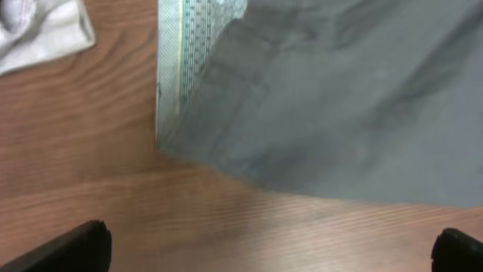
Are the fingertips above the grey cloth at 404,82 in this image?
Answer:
No.
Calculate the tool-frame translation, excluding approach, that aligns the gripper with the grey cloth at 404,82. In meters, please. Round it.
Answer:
The sideways and vertical offset from the gripper's axis to the grey cloth at 404,82 is 0.12 meters to the right and 0.03 meters down.
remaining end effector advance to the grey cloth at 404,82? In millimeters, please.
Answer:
Projected onto the approach axis, the distance from the fingertips to the grey cloth at 404,82 comes to 214 millimeters.
